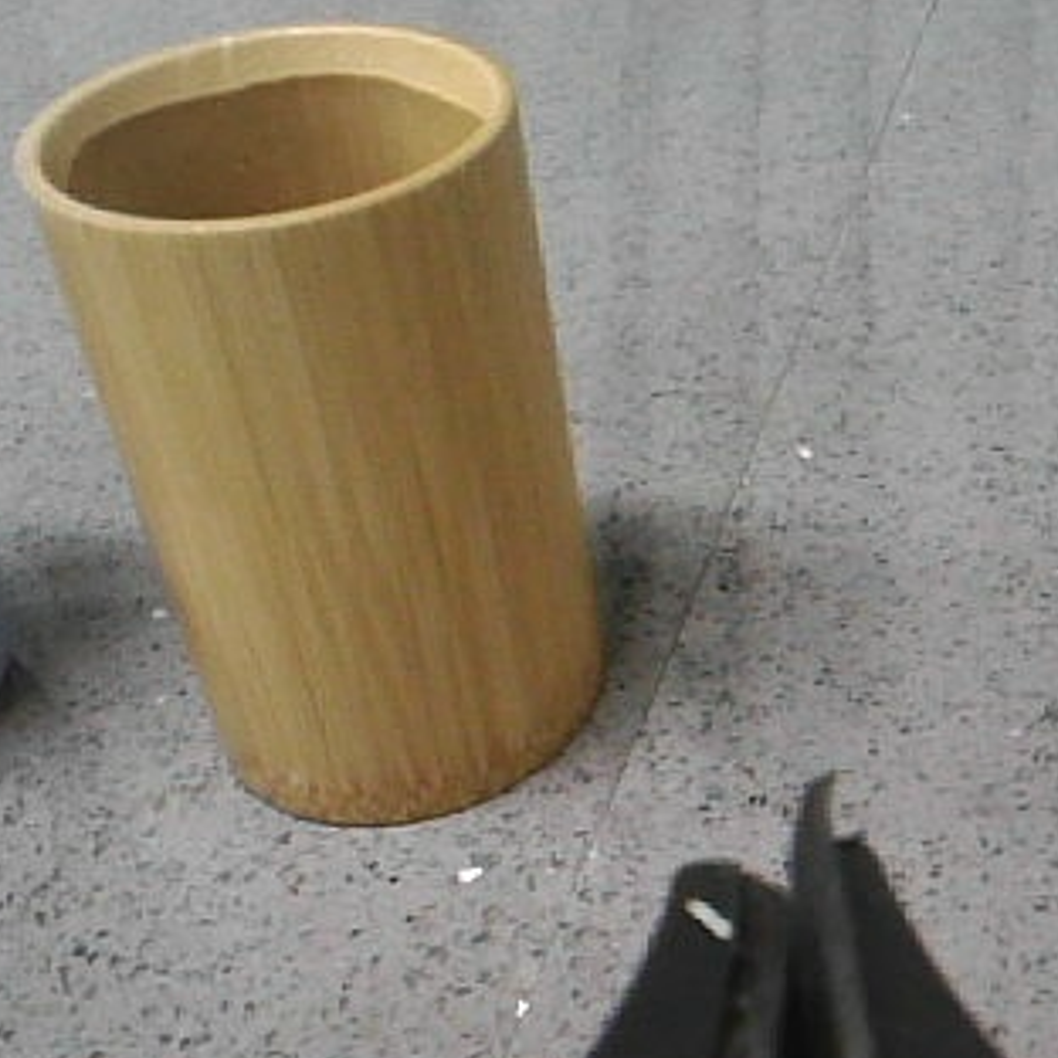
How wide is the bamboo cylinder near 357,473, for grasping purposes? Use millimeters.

Around 76 mm

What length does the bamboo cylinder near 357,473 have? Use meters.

Around 0.150 m

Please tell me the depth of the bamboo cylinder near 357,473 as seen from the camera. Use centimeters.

Around 27.8 cm

